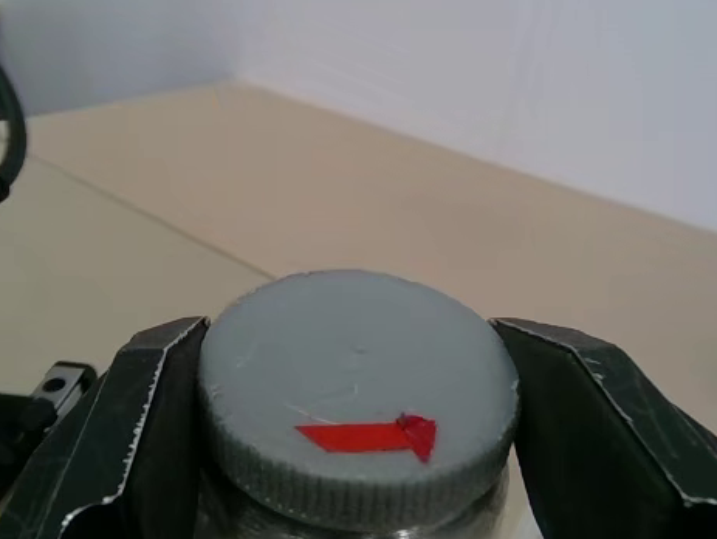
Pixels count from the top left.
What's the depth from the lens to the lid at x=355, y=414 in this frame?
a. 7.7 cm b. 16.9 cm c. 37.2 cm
a. 7.7 cm
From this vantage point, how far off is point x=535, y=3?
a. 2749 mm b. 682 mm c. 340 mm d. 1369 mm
b. 682 mm
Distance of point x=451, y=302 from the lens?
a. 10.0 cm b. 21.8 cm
a. 10.0 cm
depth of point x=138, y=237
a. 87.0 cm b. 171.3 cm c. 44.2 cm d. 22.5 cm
c. 44.2 cm
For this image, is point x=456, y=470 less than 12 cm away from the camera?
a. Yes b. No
a. Yes
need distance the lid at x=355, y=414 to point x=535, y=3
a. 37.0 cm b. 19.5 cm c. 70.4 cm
c. 70.4 cm
